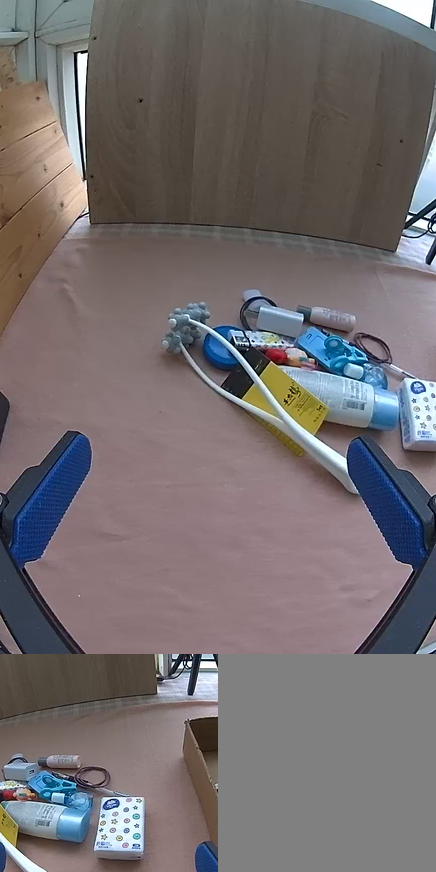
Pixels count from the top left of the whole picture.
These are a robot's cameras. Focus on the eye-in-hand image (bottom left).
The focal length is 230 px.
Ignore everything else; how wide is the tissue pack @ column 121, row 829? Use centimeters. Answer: 5.2 centimeters.
